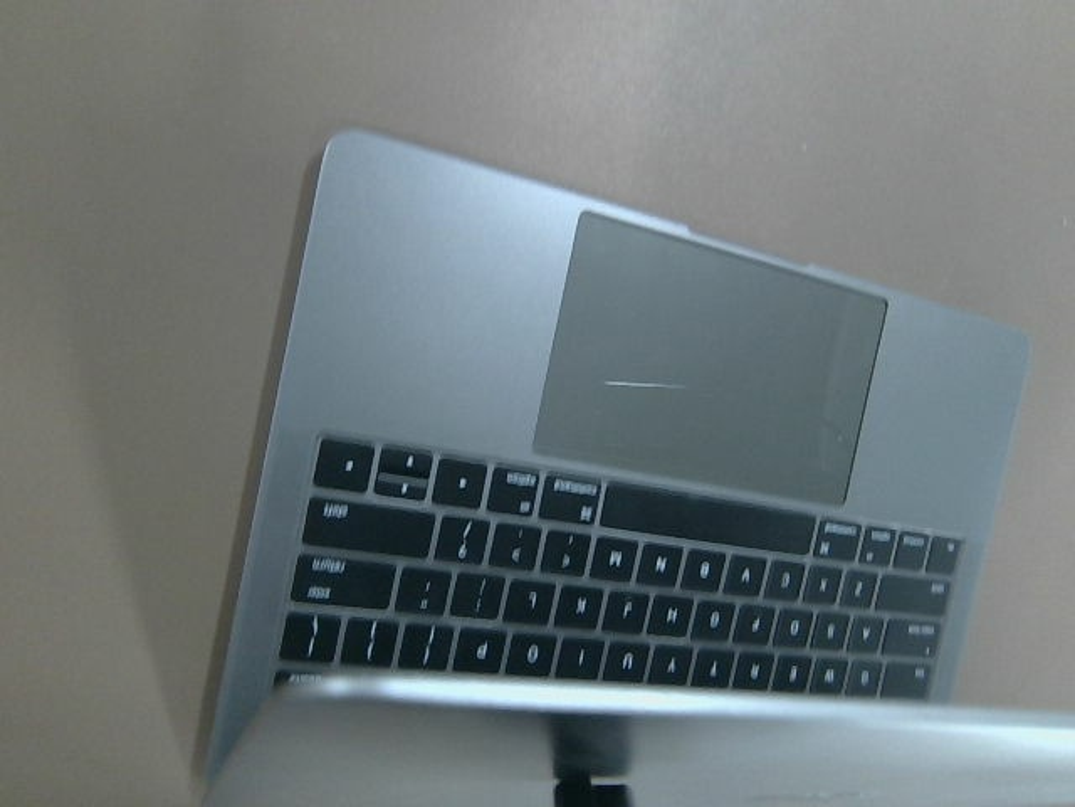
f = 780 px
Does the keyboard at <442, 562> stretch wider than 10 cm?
No

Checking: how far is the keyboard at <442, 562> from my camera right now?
~26.1 cm

